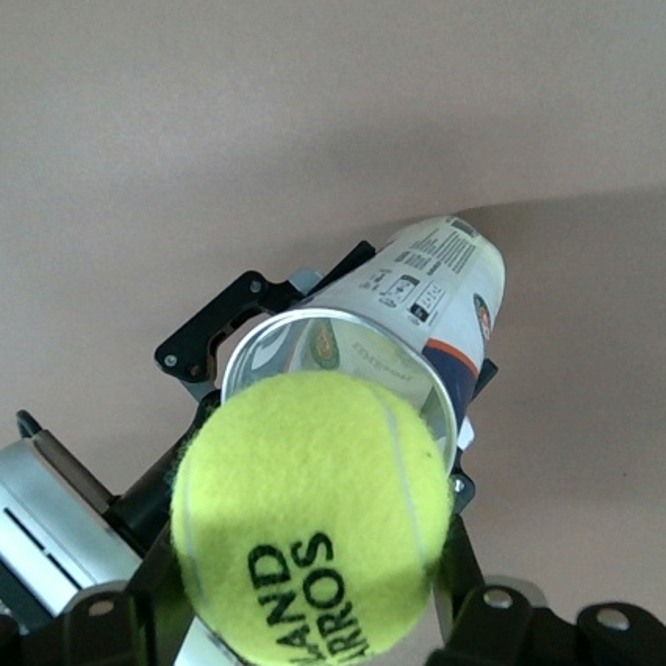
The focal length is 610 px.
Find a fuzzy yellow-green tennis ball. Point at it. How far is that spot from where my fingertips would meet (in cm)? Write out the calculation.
Where the fingertips would meet: pixel (315, 540), depth ≈ 16.4 cm
Fuzzy yellow-green tennis ball: pixel (311, 504), depth ≈ 11.7 cm
Forward = object depth - fingertip depth = 11.7 - 16.4 = -4.7 cm
Right of the fingertips ≈ 0.2 cm
Down from the fingertips ≈ -2.4 cm
Total distance = √(forward² + right² + down²) = √((-4.7)² + 0.2² + (-2.4)²) = 5.3 cm
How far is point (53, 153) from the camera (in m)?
0.435
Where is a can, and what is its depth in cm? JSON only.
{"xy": [405, 324], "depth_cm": 17.0}
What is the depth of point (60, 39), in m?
0.399
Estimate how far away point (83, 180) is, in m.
0.436
